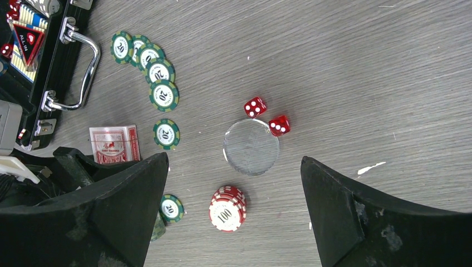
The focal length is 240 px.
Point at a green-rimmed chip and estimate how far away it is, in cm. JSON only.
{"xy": [166, 130], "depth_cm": 30.5}
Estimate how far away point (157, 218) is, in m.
0.317
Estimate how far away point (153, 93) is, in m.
0.296
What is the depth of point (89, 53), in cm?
32.8
